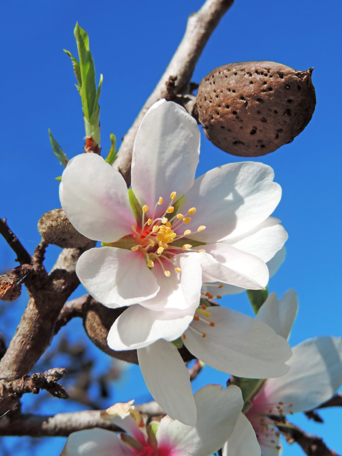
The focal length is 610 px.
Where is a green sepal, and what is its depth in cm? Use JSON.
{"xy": [135, 207], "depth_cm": 14.5}
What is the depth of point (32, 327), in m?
0.159
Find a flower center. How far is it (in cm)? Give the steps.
Position in the image: (164, 235)
Edges: (147, 265), (175, 192)
Apparent size = √((175 − 147)² + (265 − 192)²) = 78 px
True size ≈ 1.9 cm
Depth = focal length × true size / apparent size = 610 × 1.9 / 78 = 14.9 cm
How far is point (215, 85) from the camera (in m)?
0.153
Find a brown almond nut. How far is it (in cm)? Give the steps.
Position in the image: (254, 106)
Edges: (199, 115), (314, 96)
Apparent size = √((314 − 199)² + (115 − 96)²) = 117 px
True size ≈ 2.9 cm
Depth = focal length × true size / apparent size = 610 × 2.9 / 117 = 15.1 cm
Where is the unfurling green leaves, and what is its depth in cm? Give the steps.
Position in the image: (87, 83)
Edges: (77, 23), (99, 146)
Apparent size = √((99 − 77)² + (146 − 23)²) = 125 px
True size ≈ 3.3 cm
Depth = focal length × true size / apparent size = 610 × 3.3 / 125 = 16.1 cm
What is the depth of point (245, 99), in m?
0.146
